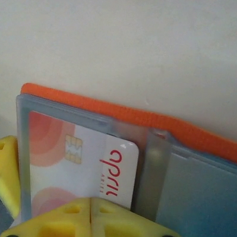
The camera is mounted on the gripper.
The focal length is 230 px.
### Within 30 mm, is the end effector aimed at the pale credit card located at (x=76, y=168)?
Yes.

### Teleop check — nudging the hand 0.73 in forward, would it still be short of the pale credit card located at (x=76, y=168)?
No.

